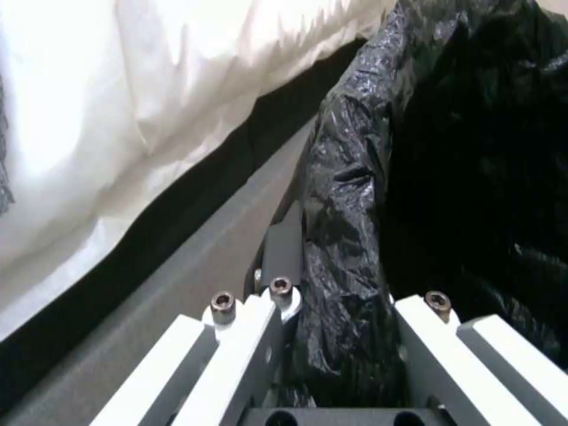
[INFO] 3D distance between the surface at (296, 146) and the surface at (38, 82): 0.518 m
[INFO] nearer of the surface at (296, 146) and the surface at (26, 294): The surface at (26, 294)
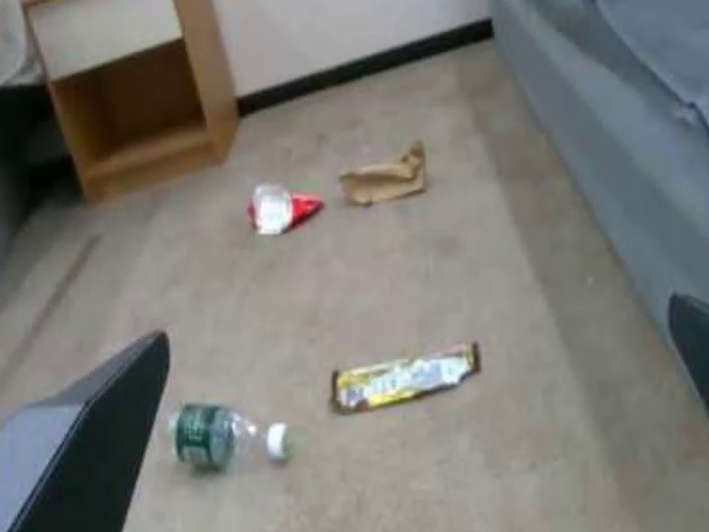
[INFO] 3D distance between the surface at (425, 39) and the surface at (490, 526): 1.467 m
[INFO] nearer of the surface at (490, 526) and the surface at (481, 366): The surface at (490, 526)
